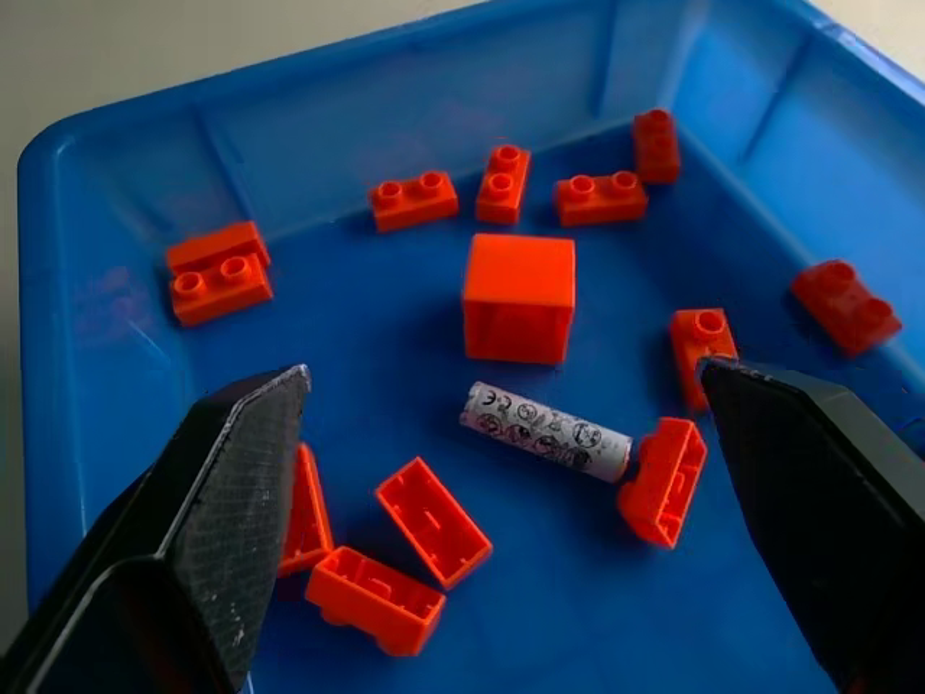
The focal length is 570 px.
Prompt: How far is the silver-grey AA battery from me, looking through this camera in cm?
Response: Approximately 16.2 cm.

Prompt: Estimate the physical length of the silver-grey AA battery from the picture. I need it in cm.
Response: Approximately 4.7 cm.

Prompt: the silver-grey AA battery how wide
I need it in cm.
Response: Approximately 1.3 cm.

